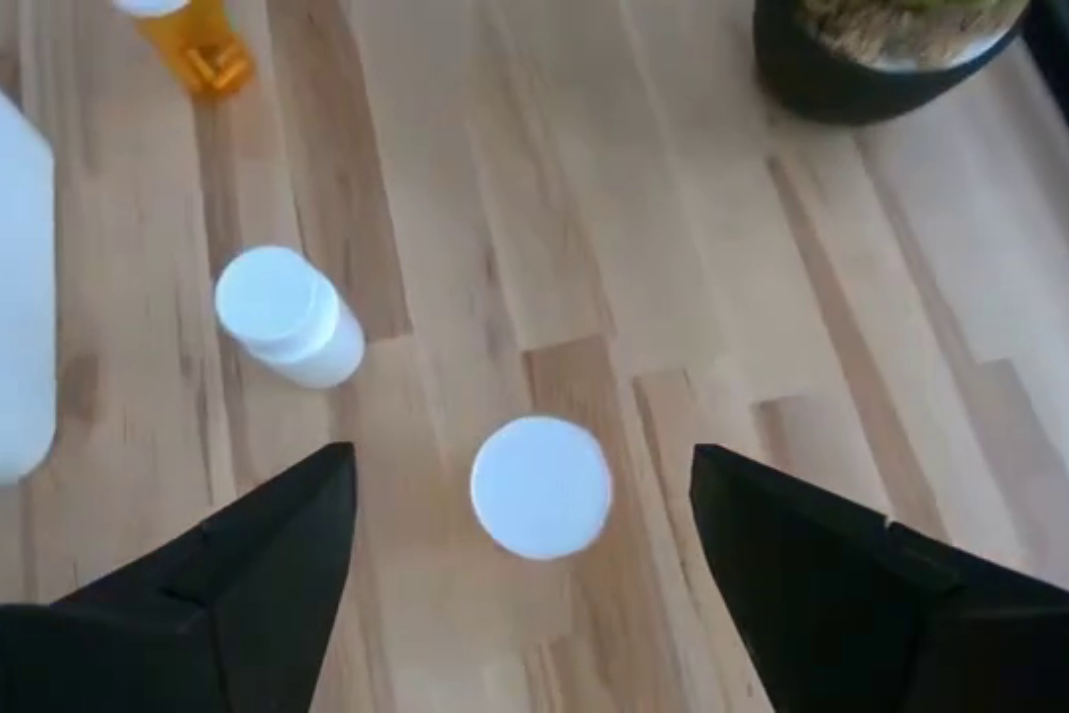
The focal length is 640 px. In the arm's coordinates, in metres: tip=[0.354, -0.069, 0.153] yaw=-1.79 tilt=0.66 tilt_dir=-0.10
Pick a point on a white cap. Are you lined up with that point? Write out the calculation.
White cap: pixel (543, 474)
Where the gripper would land if lowered straight down: (531, 505)
Gap right in the picture ≈ 0.004 m
Gap up in the picture ≈ 0.009 m
Picture right, in the arm's axes = (cos(yaw), sin(yaw)) = (cos(-1.79), sin(-1.79)) = (-0.217, -0.976)
Picture up, in the arm's axes = (-sin(yaw), cos(yaw)) = (0.976, -0.217)
Move = gap right · picture right + gap up · picture up = 0.004 · (-0.217, -0.976) + 0.009 · (0.976, -0.217) = (0.008, -0.006) m
Goal = tip + move = (0.354, -0.069) + (0.008, -0.006) = (0.362, -0.075) m
Length of the move = √(0.008² + (-0.006)²) = 0.010 m
Lined up (within 0.02 m)? 0.010 < 0.02, so yes
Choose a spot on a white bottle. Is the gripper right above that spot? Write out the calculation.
White bottle: pixel (284, 309)
Where the gripper would land if lowered straight down: (531, 505)
Gap right in the picture ≈ -0.082 m
Gap up in the picture ≈ 0.064 m
Picture right, in the arm's axes = (cos(yaw), sin(yaw)) = (cos(-1.79), sin(-1.79)) = (-0.217, -0.976)
Picture up, in the arm's axes = (-sin(yaw), cos(yaw)) = (0.976, -0.217)
Move = gap right · picture right + gap up · picture up = -0.082 · (-0.217, -0.976) + 0.064 · (0.976, -0.217) = (0.080, 0.066) m
Goal = tip + move = (0.354, -0.069) + (0.080, 0.066) = (0.434, -0.003) m
Length of the move = √(0.080² + 0.066²) = 0.104 m
Lined up (within 0.02 m)? 0.104 ≥ 0.02, so no
